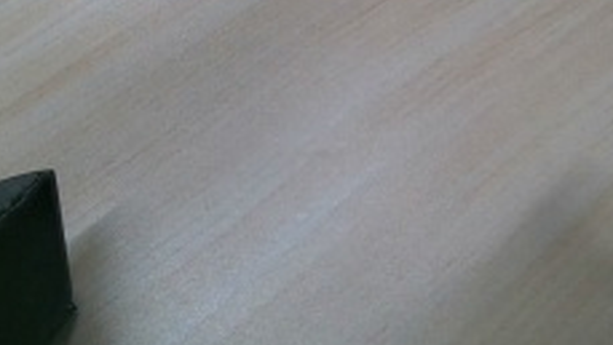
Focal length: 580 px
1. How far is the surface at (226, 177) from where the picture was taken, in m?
0.114 m
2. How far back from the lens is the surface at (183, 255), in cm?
10.8 cm
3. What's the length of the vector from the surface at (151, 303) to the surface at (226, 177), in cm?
2.7 cm
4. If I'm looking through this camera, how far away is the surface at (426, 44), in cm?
12.8 cm
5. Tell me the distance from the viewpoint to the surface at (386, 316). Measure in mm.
104 mm
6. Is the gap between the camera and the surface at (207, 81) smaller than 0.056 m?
no
